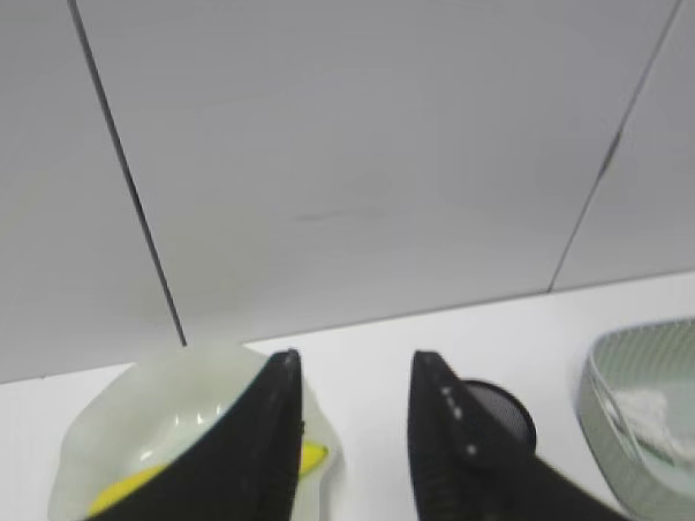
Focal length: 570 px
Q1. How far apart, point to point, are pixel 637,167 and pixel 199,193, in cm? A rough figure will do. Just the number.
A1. 38

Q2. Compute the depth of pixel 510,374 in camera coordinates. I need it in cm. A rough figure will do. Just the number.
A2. 57

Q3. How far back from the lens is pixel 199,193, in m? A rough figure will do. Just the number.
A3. 0.43

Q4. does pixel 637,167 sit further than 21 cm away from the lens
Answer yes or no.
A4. yes

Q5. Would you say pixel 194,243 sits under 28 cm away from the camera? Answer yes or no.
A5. no

